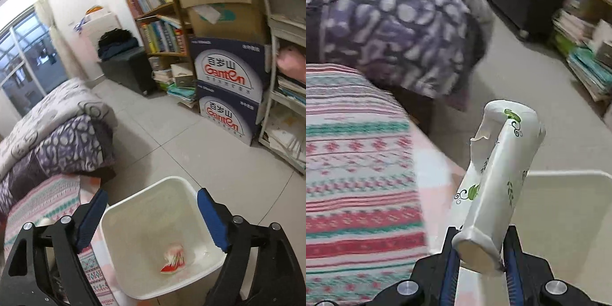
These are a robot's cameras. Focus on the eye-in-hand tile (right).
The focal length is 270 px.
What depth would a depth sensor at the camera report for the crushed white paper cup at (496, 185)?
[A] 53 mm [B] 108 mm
B
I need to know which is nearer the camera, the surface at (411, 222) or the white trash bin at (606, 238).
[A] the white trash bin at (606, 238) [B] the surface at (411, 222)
B
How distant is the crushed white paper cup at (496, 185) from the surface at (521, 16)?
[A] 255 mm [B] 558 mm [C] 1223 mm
C
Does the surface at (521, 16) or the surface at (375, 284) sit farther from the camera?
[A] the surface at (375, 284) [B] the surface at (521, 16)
B
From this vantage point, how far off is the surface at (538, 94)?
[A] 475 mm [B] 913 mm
B
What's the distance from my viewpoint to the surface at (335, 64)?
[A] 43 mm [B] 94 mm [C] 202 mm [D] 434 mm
D
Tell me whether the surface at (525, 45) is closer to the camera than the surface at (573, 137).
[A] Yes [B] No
B
